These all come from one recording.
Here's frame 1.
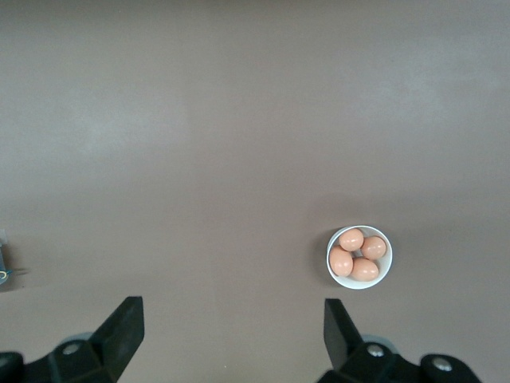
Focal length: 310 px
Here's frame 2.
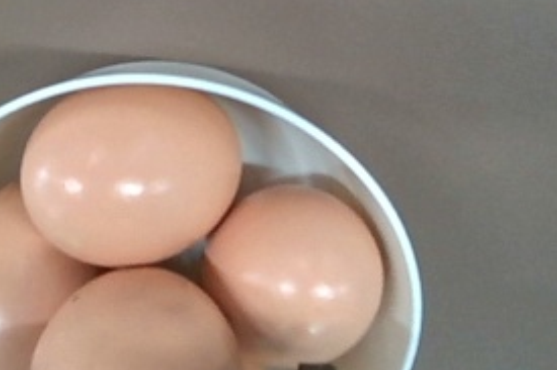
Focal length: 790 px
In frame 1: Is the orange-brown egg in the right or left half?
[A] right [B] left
[A] right

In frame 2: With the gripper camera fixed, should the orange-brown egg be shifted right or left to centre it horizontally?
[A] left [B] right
[B] right

